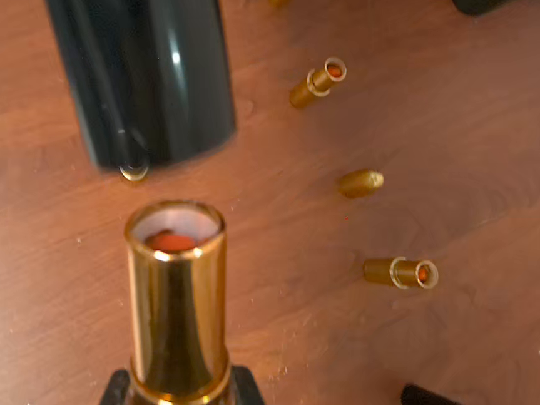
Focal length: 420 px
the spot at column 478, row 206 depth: 40.4 cm
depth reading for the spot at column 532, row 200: 42.5 cm
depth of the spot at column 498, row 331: 39.5 cm
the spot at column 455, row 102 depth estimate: 40.8 cm
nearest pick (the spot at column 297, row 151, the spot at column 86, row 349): The spot at column 86, row 349
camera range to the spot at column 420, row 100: 39.5 cm
